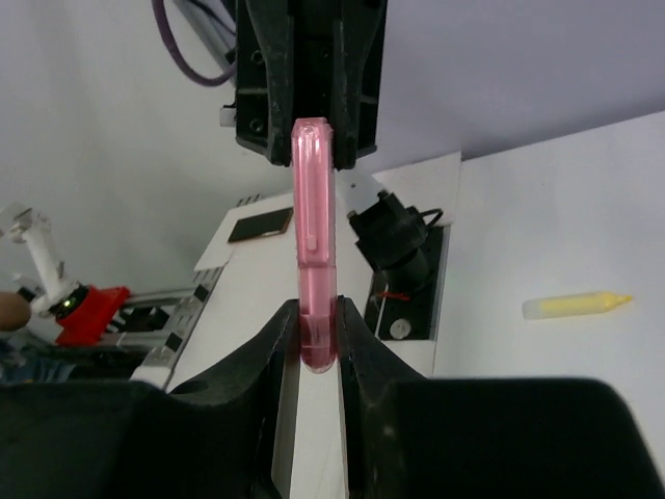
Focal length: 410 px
**Question:** How far is the surface at (549, 215) from me, looking through this camera?
**Answer:** approx. 21.4 inches

**Question:** The surface at (103, 202) and the surface at (390, 180): which of them is farther from the lens?
**Answer:** the surface at (103, 202)

**Question:** How far into the scene is the surface at (414, 371), counting from the camera?
**Answer:** approx. 3.5 inches

**Question:** how far away is the surface at (286, 413) from the camera in this shot
**Answer:** approx. 3.7 inches

**Question:** Which one is closer to the lens, the surface at (140, 96) or the surface at (608, 279), in this image?
**Answer:** the surface at (608, 279)

**Question:** Estimate, in the real 3D scene, the distance from the surface at (549, 215) to the surface at (103, 202).
**Answer:** approx. 46.5 inches

